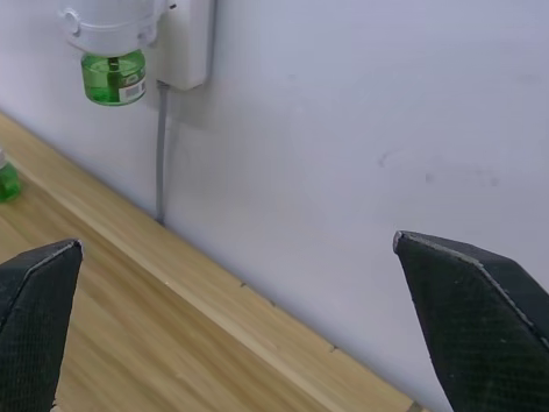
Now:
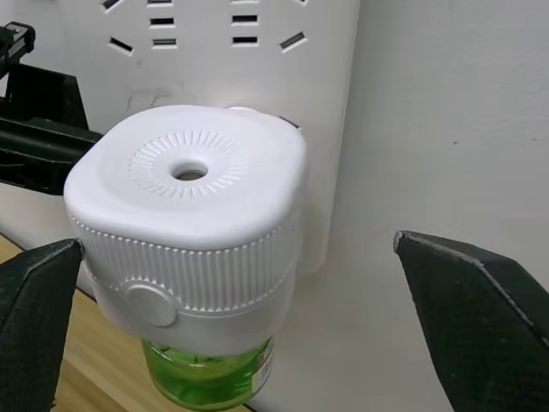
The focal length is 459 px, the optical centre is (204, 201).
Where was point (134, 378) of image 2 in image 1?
[104, 213]
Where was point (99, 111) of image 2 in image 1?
out of view
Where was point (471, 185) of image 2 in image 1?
[293, 23]
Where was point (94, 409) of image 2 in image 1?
[72, 226]
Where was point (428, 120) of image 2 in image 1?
out of view
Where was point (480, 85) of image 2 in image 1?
out of view
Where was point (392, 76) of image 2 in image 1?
out of view
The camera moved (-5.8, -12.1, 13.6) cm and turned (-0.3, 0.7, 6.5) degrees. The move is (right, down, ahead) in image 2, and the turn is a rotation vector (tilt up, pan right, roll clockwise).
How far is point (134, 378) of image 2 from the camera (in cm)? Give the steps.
Match in image 1: (104, 213)
Lens distortion: small
Without the rotation = (104, 213) rotated by (0.3, -0.7, -6.5) degrees = (100, 222)
Parallax in y = 222 - 378 = -156 px
Pixels from centre = 222 - 201 = 21 px
Depth = (focal length * move down - pixels from centre * move ahead) / parallax = (459 * (-12.1) - 21 * 13.6) / (-156) = (-5553.9 - 285.6) / (-156) = -5839.5 / (-156) = 37.4 cm
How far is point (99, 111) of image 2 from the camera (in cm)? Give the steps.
Match in image 1: out of view, so can't triangulate
Depth ~ 16.3 cm
